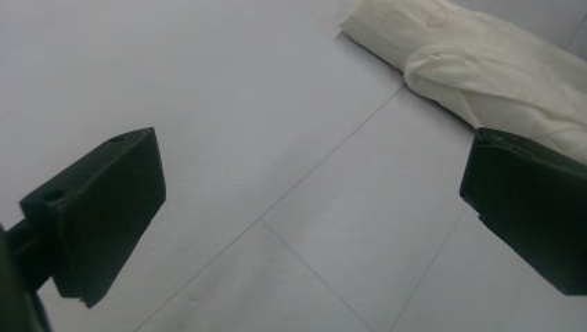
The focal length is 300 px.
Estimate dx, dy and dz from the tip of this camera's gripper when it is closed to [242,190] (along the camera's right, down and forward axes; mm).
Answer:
(-36, 19, 77)

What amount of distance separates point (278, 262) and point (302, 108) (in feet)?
0.364

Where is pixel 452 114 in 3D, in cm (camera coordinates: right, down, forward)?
(13.1, -4.3, 24.8)

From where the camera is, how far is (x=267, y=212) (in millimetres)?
180

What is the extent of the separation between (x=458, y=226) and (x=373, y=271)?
6.9 cm

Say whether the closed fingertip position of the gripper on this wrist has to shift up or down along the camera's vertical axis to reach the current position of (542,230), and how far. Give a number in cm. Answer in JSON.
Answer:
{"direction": "down", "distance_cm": 1.9}

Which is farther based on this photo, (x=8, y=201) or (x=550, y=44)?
(x=550, y=44)

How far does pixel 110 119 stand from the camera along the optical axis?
0.194m

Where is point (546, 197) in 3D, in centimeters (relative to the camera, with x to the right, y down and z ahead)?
(5.4, 0.7, 6.4)

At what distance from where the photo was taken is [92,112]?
7.66 inches

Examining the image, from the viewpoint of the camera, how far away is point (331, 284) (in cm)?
16.5

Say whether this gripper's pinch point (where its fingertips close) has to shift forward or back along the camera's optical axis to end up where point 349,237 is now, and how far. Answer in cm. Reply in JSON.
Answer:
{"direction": "forward", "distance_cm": 7.2}

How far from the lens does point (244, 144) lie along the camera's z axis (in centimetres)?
20.0

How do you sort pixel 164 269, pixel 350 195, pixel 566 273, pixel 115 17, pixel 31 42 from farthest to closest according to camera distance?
pixel 115 17 > pixel 31 42 > pixel 350 195 > pixel 164 269 > pixel 566 273

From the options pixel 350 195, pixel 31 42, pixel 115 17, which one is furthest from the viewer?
pixel 115 17

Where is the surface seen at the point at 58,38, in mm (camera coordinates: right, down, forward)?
(-174, -95, 221)

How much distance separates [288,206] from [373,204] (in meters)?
0.054

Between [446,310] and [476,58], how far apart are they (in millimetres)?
174

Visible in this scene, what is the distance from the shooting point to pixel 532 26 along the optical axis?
345 mm

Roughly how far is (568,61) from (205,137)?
11.29 inches

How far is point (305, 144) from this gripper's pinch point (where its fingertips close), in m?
0.099

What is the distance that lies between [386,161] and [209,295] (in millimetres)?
140

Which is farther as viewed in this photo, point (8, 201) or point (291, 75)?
point (291, 75)

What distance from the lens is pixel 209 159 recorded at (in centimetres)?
19.2

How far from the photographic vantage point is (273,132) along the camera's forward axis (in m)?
0.207

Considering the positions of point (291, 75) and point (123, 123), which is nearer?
point (123, 123)

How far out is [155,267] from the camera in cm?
15.5
